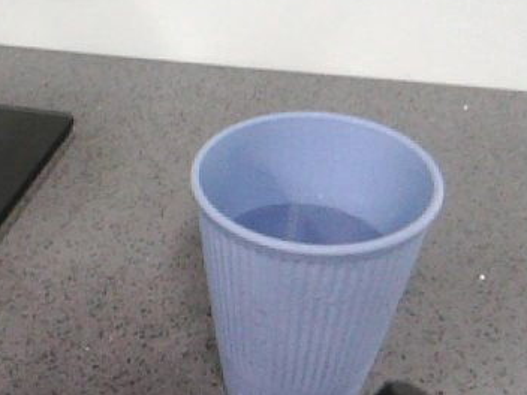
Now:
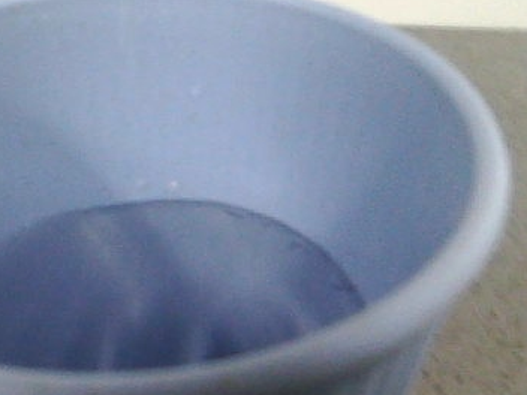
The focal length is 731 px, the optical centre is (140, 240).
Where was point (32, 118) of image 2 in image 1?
[243, 167]
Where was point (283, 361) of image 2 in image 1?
[337, 254]
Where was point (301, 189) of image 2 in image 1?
[359, 202]
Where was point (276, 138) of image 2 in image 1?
[349, 179]
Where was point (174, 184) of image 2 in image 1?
[301, 196]
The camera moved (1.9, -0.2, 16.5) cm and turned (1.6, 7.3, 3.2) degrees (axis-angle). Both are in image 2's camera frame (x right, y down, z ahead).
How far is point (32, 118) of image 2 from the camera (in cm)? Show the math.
Match in image 1: (243, 167)
Lens distortion: small
With the camera's turn undone = (243, 167) rotated by (-1.6, -7.3, -3.2) degrees = (145, 185)
Disparity in x = 145 - 32 = 113 px
Pixels from centre = 145 - 140 = 5 px
Depth = (focal length * move right - pixels from centre * move ahead) / disparity = (731 * 1.9 - 5 * 16.5) / 113 = (1388.9 - 82.5) / 113 = 1306.4 / 113 = 11.6 cm
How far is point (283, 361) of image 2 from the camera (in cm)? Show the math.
Match in image 1: (337, 254)
Lens distortion: small
With the camera's turn undone = (337, 254) rotated by (-1.6, -7.3, -3.2) degrees = (241, 266)
Disparity in y = 266 - 361 = -95 px
Pixels from centre = 266 - 240 = 26 px
Depth = (focal length * move down - pixels from centre * move ahead) / disparity = (731 * (-0.2) - 26 * 16.5) / (-95) = (-146.2 - 429) / (-95) = -575.2 / (-95) = 6.1 cm
